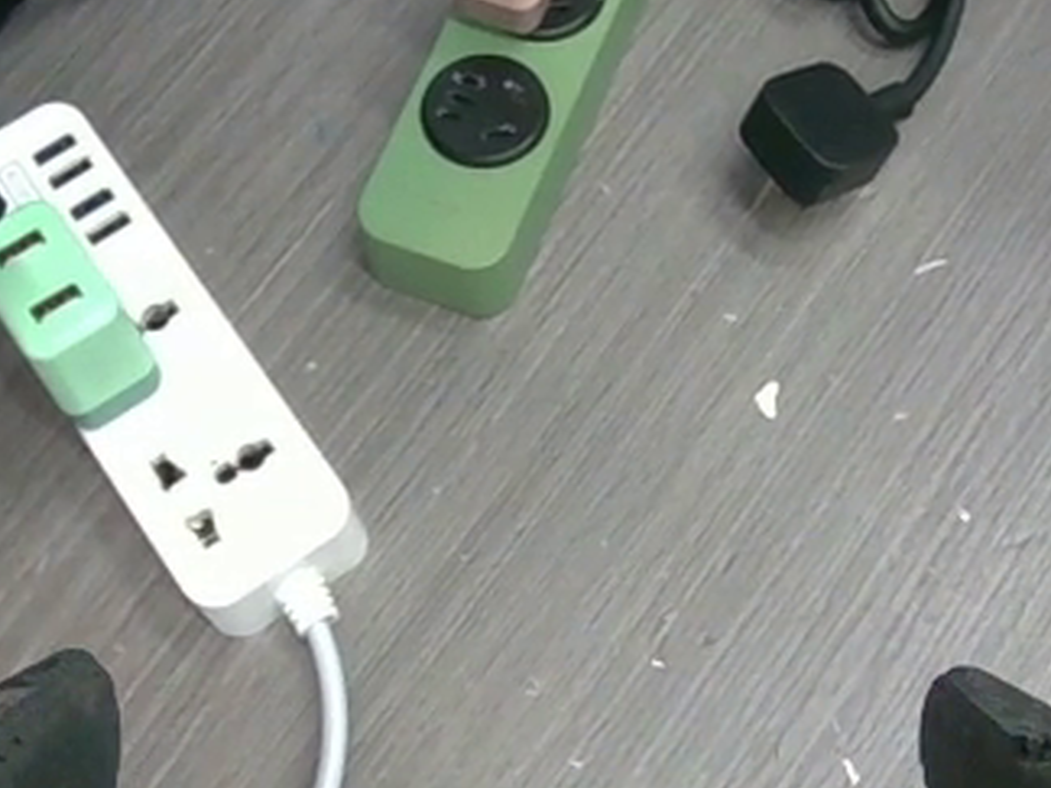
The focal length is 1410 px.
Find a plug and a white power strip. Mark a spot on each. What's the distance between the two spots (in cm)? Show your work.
Plug: at (819, 131), depth ≈ 37.9 cm
White power strip: at (218, 471), depth ≈ 36.4 cm
Difference across the image ≈ 18.4 cm
Depth difference = 37.9 - 36.4 = 1.5 cm
Straight-line distance = √(difference across the image² + depth difference²) = √(18.4² + 1.5²) = 18.5 cm
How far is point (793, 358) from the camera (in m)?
0.402
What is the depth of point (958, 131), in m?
0.423
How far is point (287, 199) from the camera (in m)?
0.421
